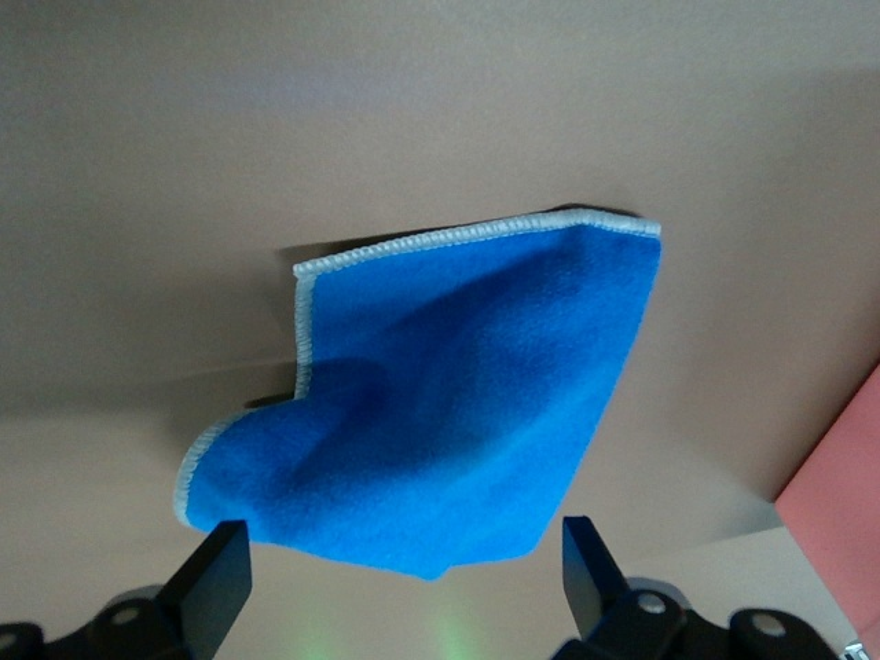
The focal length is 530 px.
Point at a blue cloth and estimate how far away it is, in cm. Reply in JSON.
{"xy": [462, 351], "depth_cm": 18.3}
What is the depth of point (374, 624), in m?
0.358
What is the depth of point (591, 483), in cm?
30.5
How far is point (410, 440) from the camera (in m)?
0.180
